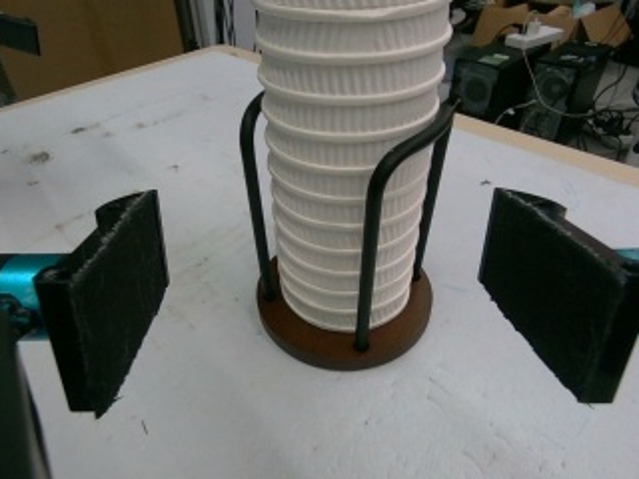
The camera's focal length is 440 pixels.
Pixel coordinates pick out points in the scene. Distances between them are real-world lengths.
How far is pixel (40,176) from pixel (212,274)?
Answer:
24.4 cm
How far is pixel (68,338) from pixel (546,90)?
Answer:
182.2 cm
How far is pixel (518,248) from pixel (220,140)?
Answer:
40.1 cm
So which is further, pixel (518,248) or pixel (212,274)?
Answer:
Pixel (212,274)
